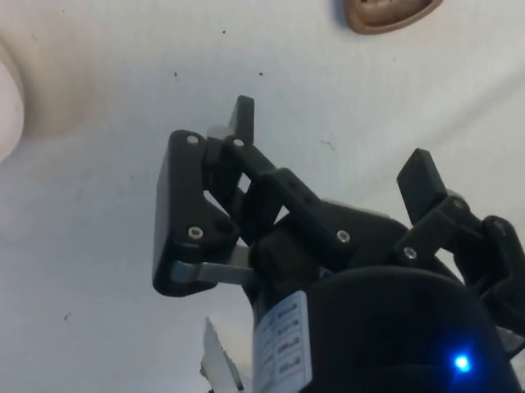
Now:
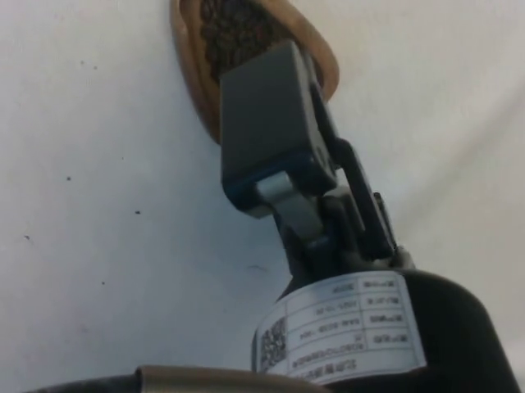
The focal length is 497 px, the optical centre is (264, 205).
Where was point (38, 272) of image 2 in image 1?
[171, 106]
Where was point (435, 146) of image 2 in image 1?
[488, 71]
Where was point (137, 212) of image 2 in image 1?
[260, 73]
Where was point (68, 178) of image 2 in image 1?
[223, 31]
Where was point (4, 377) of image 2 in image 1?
[108, 195]
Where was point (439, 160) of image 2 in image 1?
[487, 84]
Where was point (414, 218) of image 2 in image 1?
[455, 129]
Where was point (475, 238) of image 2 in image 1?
[492, 157]
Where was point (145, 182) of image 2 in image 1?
[275, 48]
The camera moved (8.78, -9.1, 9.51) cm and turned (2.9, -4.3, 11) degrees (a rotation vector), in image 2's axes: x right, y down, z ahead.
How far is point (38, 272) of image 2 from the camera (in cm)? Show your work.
In image 1: (171, 106)
Lens distortion: small
With the camera's turn undone = (171, 106) rotated by (-2.9, 4.3, -11) degrees = (195, 148)
Disparity in x = 195 - 38 = 157 px
Pixels from centre = 195 - 264 = -69 px
Depth = (focal length * move right - pixels from centre * move ahead) / disparity = (497 * 8.78 - (-69) * 9.51) / 157 = (4363.66 - (-656.19)) / 157 = 5019.85 / 157 = 32.0 cm
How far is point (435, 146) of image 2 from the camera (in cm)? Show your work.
In image 1: (488, 71)
Lens distortion: small
With the camera's turn undone = (488, 71) rotated by (-2.9, 4.3, -11) degrees = (502, 49)
Disparity in y = 49 - 146 = -97 px
Pixels from centre = 49 - 205 = -156 px
Depth = (focal length * move down - pixels from centre * move ahead) / disparity = (497 * (-9.1) - (-156) * 9.51) / (-97) = (-4522.7 - (-1483.56)) / (-97) = -3039.14 / (-97) = 31.3 cm
